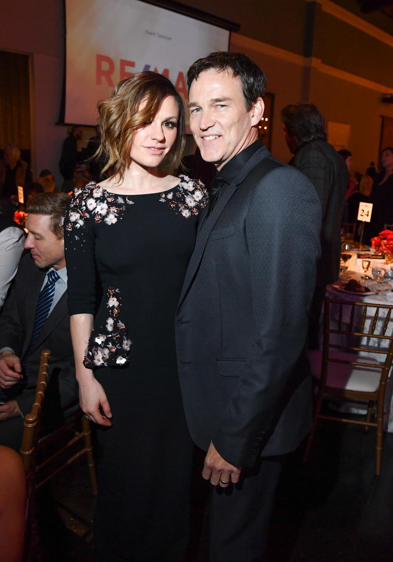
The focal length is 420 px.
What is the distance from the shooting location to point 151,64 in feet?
20.4

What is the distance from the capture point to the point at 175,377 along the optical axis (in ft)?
4.52

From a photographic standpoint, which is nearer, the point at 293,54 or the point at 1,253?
the point at 1,253

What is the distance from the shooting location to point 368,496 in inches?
85.1

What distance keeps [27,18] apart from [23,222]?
318 centimetres

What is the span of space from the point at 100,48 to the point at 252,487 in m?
5.86

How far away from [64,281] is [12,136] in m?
4.65

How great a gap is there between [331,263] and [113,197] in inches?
74.0

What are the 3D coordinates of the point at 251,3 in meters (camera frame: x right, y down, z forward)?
(1.00, -5.09, 7.64)

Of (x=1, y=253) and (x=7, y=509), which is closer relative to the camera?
(x=7, y=509)

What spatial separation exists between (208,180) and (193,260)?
217cm

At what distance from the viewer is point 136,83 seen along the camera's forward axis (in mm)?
1244

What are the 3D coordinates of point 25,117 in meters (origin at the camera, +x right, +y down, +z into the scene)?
(-2.34, -2.24, 5.72)

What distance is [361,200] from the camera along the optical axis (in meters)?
5.91

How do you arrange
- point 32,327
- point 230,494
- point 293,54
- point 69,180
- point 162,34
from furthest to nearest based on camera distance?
point 293,54, point 162,34, point 69,180, point 32,327, point 230,494

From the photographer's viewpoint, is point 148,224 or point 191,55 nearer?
point 148,224

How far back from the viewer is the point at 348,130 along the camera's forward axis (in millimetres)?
11016

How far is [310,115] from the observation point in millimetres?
2949

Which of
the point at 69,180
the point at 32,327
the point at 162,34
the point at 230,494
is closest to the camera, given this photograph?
the point at 230,494

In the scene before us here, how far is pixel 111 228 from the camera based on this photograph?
124 cm

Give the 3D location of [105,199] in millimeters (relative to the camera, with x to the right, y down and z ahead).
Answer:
(-276, -249, 1271)

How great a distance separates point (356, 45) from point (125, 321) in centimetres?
1180

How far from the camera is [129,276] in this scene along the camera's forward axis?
127 centimetres
